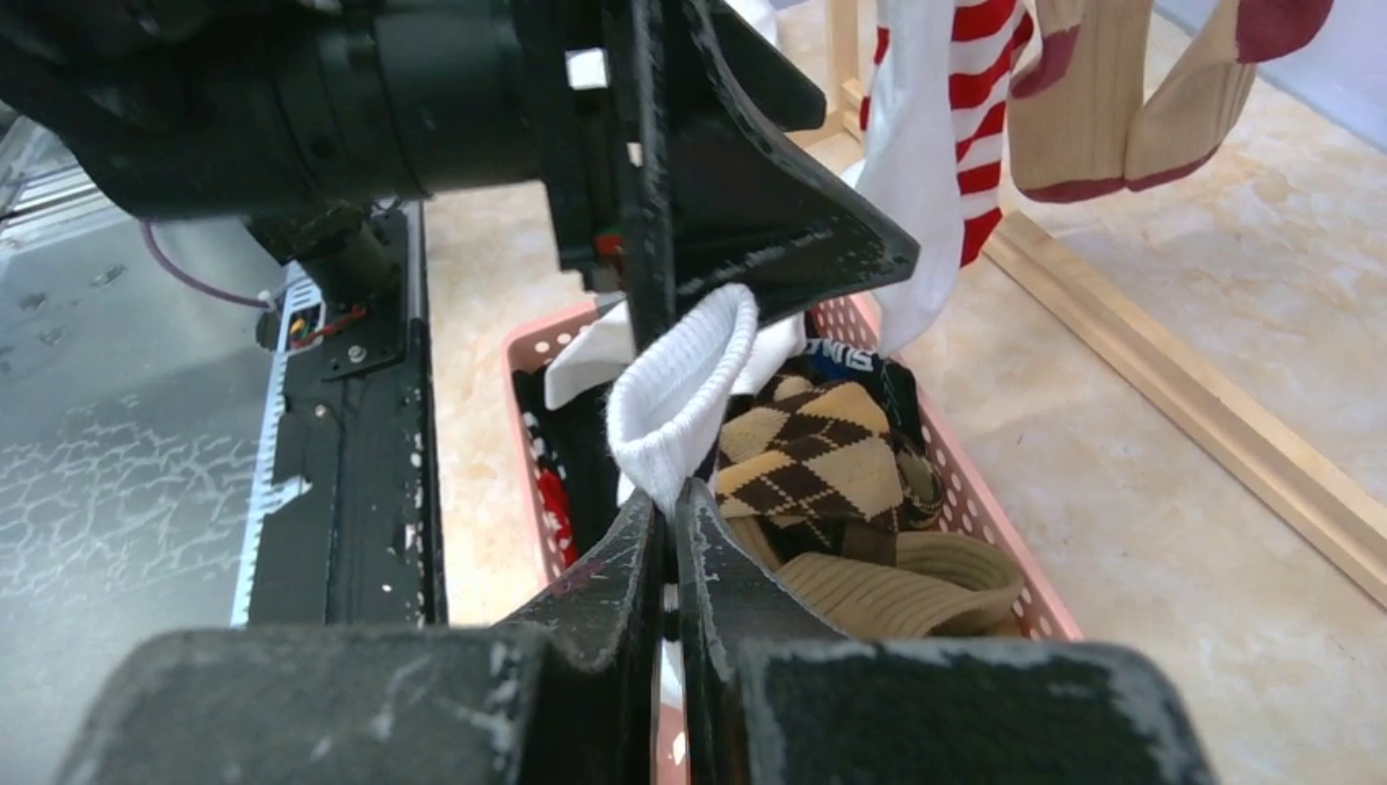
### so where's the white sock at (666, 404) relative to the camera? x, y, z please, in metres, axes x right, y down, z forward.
(-0.005, 0.001, 0.140)

